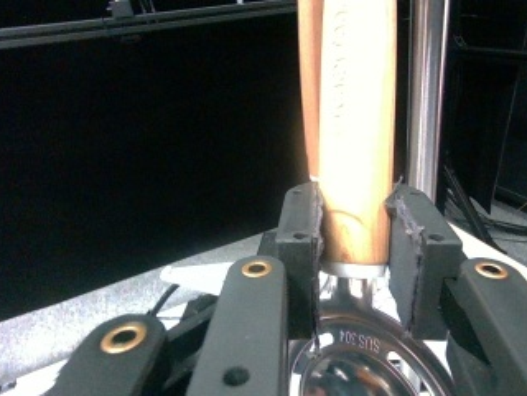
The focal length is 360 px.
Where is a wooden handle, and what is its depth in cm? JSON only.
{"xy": [358, 76], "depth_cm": 10.2}
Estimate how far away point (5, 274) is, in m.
1.073
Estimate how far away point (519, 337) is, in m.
0.054
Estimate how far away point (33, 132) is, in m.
0.941
